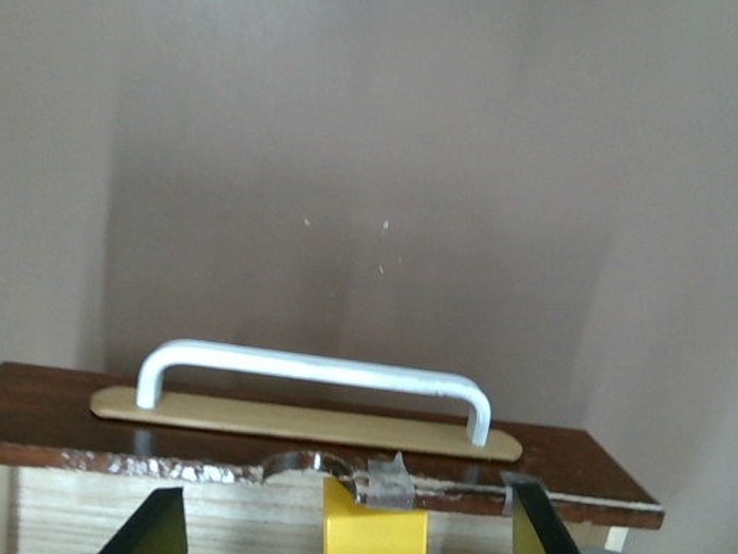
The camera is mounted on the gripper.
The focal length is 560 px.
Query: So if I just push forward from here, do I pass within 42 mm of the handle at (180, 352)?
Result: Nope.
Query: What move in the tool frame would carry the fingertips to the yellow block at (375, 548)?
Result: Right: 6 mm, down: 68 mm and forward: 84 mm.
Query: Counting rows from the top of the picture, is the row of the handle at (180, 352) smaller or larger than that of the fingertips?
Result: Smaller.
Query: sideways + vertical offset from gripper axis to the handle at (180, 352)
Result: Left: 79 mm and up: 24 mm.
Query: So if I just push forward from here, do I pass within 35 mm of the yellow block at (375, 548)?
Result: Nope.
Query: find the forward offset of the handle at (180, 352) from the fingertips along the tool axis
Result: About 84 mm.
